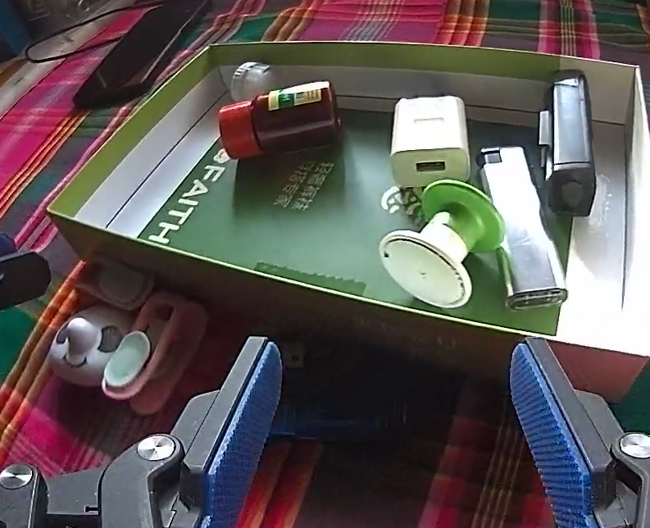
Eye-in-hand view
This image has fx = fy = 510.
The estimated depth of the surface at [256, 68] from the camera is 26.0 cm.
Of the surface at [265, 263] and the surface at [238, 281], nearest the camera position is the surface at [238, 281].
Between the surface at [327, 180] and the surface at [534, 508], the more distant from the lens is the surface at [327, 180].
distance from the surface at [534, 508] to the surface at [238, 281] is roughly 11.8 cm
